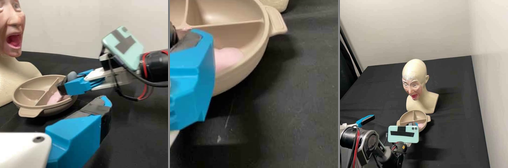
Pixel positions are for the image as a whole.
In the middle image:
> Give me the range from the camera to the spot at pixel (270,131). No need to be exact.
0.19 m
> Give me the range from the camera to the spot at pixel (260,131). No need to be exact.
0.19 m
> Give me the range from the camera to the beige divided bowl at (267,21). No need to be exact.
0.22 m
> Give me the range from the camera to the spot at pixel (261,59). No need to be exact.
0.25 m
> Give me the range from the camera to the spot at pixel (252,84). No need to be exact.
0.23 m
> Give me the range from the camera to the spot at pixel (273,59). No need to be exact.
0.25 m
